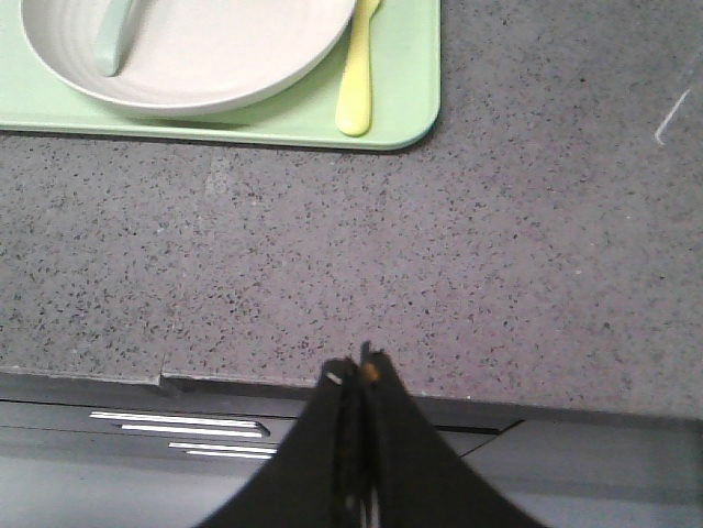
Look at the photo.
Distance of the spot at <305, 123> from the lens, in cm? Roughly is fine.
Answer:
35 cm, roughly.
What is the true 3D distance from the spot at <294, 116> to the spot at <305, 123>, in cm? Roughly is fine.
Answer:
1 cm or so.
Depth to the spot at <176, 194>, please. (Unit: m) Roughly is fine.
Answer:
It's 0.33 m away.
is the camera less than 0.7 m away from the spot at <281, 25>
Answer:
yep
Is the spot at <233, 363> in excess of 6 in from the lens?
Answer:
yep
